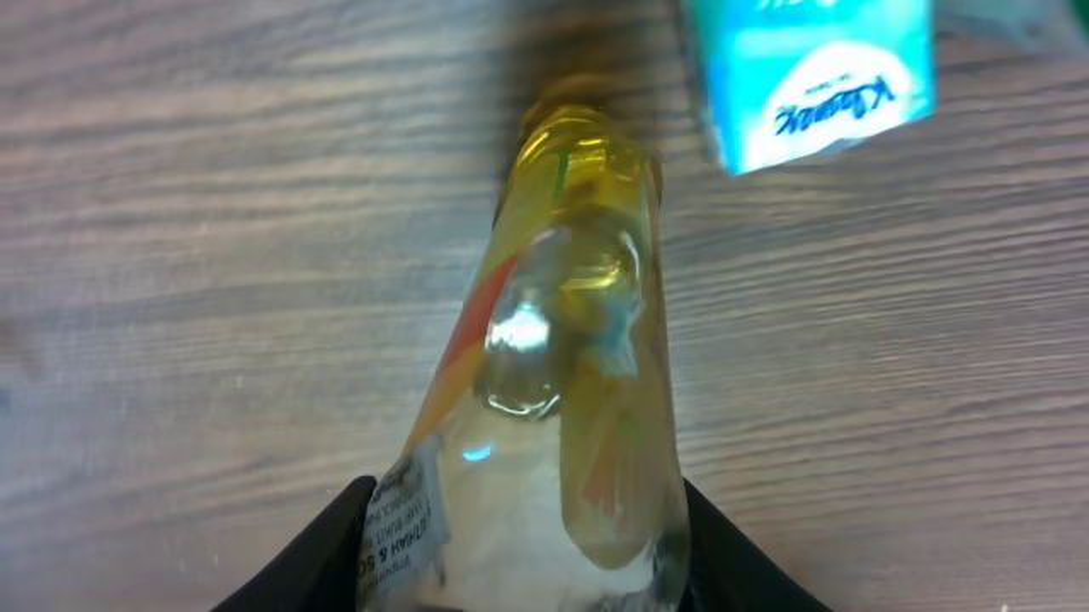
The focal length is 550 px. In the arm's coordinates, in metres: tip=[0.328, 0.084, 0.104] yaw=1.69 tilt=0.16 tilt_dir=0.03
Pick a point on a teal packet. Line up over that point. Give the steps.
Teal packet: pixel (814, 79)
Where the gripper would land: (545, 226)
Error right in the image ≈ 0.066 m
Error up in the image ≈ 0.054 m
Image right, in the arm's axes = (cos(yaw), sin(yaw)) = (cos(1.69), sin(1.69)) = (-0.119, 0.993)
Image up, in the arm's axes = (-sin(yaw), cos(yaw)) = (-0.993, -0.119)
Move = error right · image right + error up · image up = 0.066 · (-0.119, 0.993) + 0.054 · (-0.993, -0.119) = (-0.061, 0.059) m
Target = tip + move = (0.328, 0.084) + (-0.061, 0.059) = (0.267, 0.143) m
Distance to move = √((-0.061)² + 0.059²) = 0.085 m
Already lined up (within 0.02 m)? 0.085 ≥ 0.02, so no
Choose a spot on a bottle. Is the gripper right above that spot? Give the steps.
Bottle: pixel (1023, 28)
Where the gripper would land: (545, 226)
Error right in the image ≈ 0.128 m
Error up in the image ≈ 0.062 m
Image right, in the arm's axes = (cos(yaw), sin(yaw)) = (cos(1.69), sin(1.69)) = (-0.119, 0.993)
Image up, in the arm's axes = (-sin(yaw), cos(yaw)) = (-0.993, -0.119)
Move = error right · image right + error up · image up = 0.128 · (-0.119, 0.993) + 0.062 · (-0.993, -0.119) = (-0.077, 0.120) m
Target = tip + move = (0.328, 0.084) + (-0.077, 0.120) = (0.251, 0.204) m
Distance to move = √((-0.077)² + 0.120²) = 0.143 m
Lined up (within 0.02 m)? 0.143 ≥ 0.02, so no
